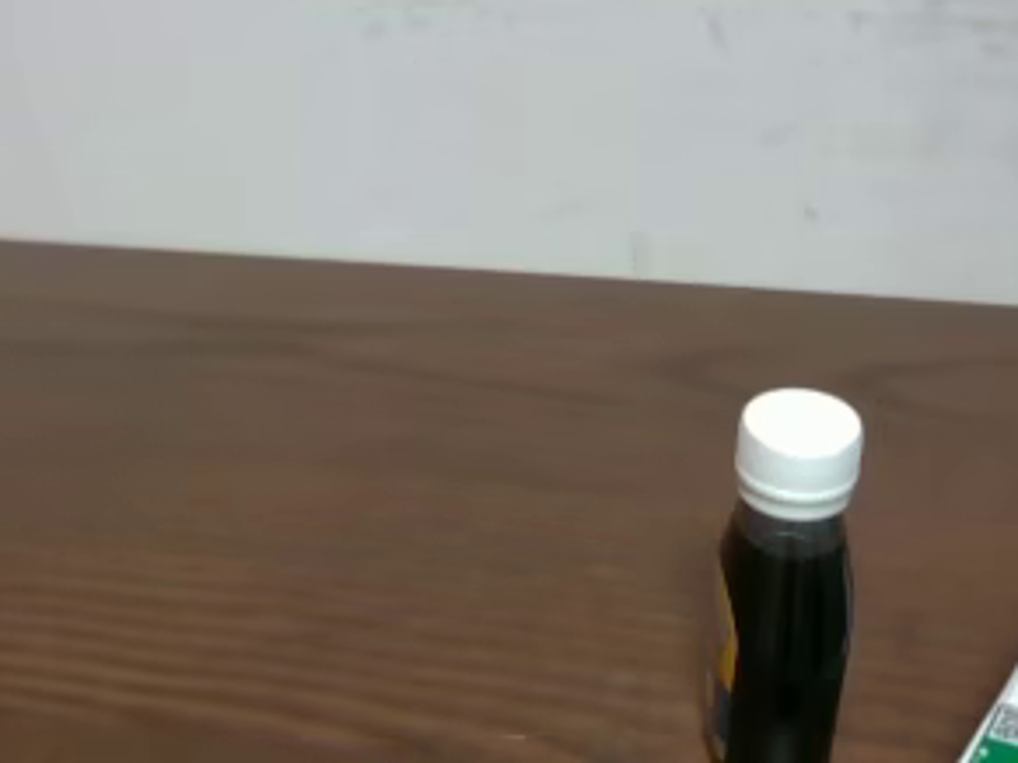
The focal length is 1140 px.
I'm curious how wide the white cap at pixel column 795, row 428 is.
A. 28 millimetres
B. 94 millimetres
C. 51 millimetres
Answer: A.
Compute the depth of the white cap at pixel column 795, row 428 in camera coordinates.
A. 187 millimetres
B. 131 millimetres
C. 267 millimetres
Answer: C.
